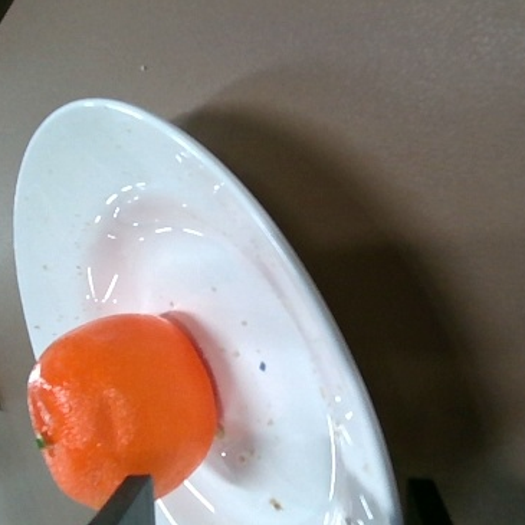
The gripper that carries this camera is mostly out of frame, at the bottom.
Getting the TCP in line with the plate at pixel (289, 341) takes 0.1 cm to the right and 4.4 cm up.
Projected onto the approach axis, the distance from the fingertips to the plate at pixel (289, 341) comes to 2.2 cm.
